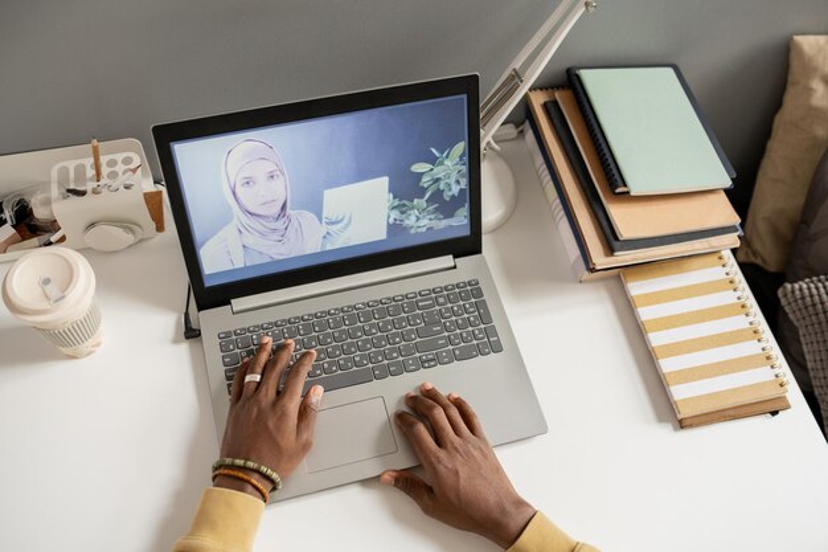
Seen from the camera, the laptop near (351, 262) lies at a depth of 1.31 metres.
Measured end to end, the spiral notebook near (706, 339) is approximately 0.21 metres.
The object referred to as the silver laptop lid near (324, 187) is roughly 0.34 metres long.
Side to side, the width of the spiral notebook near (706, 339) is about 0.13 metres.
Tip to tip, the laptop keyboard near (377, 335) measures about 0.31 metres.
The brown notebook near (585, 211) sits 1.35 metres from the camera.
